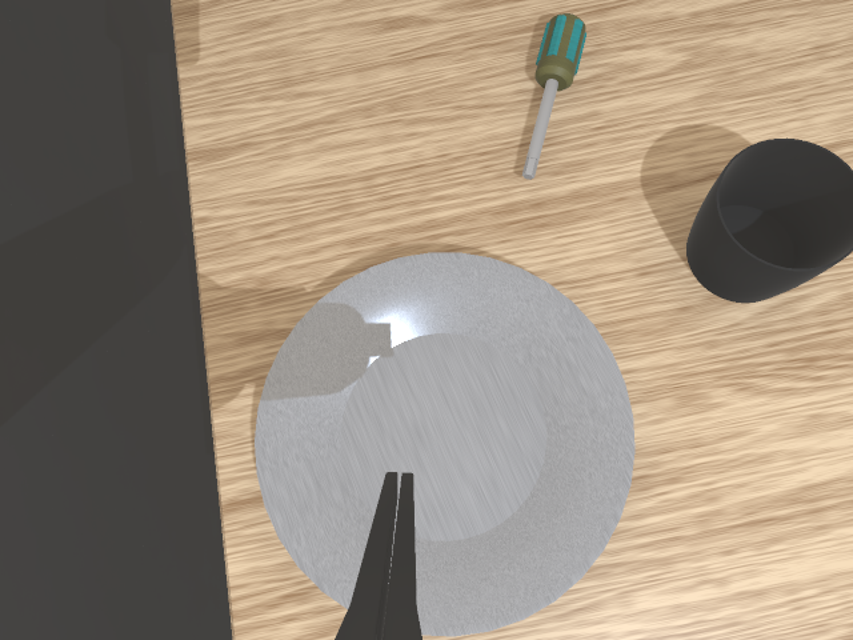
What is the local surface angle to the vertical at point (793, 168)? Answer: 3 deg
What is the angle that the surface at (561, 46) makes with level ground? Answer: 8 deg
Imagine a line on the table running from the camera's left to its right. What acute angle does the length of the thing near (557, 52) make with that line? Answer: 74 deg
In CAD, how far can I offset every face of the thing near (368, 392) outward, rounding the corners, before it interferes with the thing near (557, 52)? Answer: 5 cm
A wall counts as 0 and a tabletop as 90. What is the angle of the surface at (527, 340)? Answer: 67 deg
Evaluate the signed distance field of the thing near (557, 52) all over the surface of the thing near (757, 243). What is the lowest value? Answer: 8 cm
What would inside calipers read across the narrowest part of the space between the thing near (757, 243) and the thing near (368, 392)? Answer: 6 cm
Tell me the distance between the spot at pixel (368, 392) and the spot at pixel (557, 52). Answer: 21 cm
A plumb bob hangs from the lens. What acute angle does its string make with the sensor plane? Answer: 73 deg
